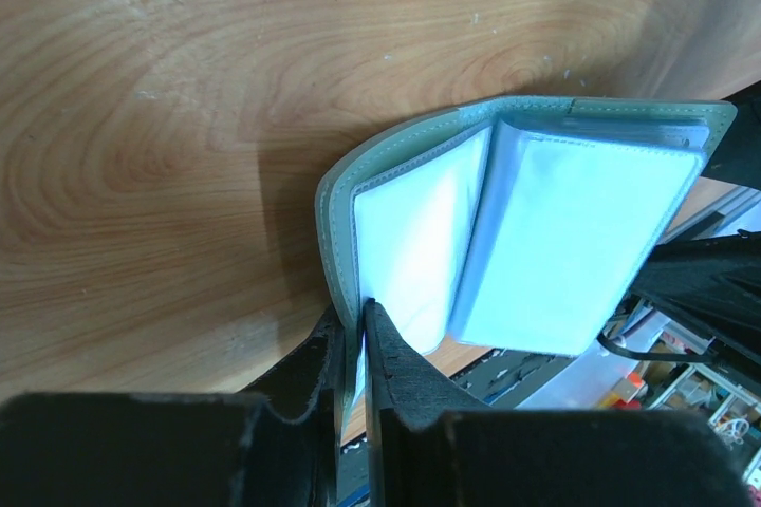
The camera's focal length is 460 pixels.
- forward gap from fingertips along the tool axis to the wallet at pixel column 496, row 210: 2.5 centimeters
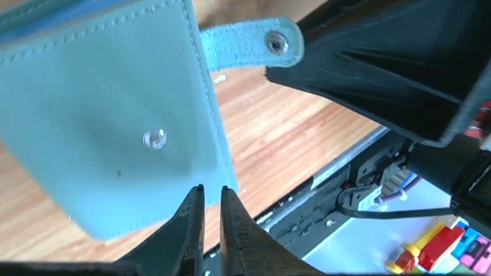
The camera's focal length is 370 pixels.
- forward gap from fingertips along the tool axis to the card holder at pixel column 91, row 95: 0.8 centimeters
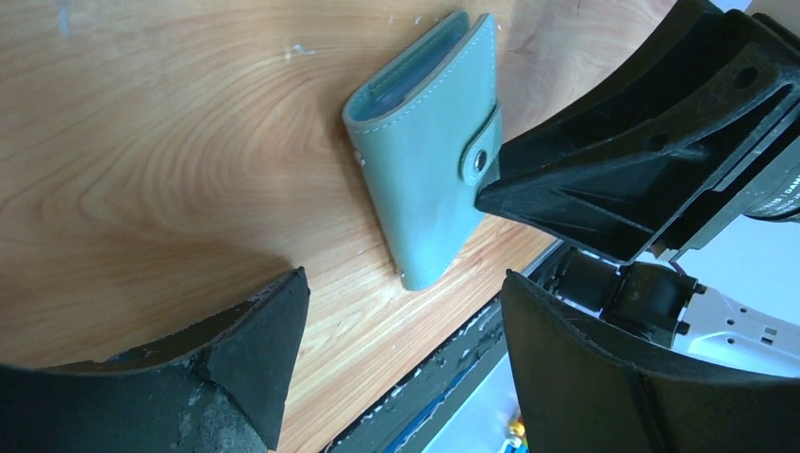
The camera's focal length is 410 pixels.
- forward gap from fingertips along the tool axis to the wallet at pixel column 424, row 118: 3.8 centimeters
